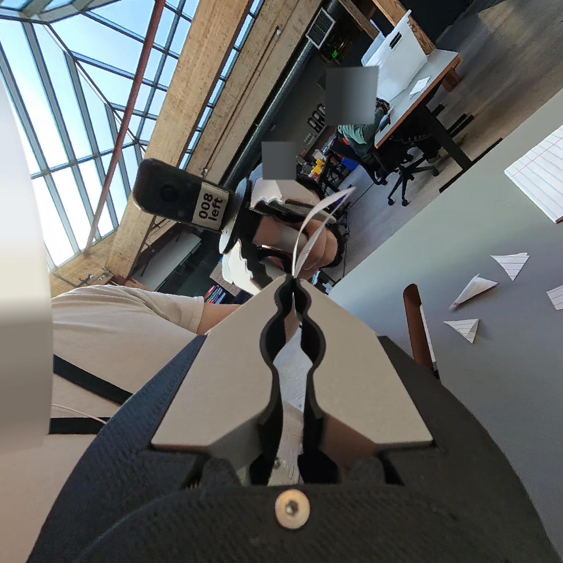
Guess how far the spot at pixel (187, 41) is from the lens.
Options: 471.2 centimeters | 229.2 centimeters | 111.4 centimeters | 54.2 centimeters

471.2 centimeters

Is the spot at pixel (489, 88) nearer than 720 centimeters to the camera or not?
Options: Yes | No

Yes

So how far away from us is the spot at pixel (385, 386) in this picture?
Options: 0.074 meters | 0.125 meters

0.074 meters

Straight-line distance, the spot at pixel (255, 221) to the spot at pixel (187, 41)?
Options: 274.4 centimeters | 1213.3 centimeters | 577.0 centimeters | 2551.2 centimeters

577.0 centimeters

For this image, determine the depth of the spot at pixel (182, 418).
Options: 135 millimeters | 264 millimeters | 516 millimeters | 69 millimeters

69 millimeters

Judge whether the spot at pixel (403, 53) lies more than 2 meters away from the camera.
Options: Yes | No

Yes

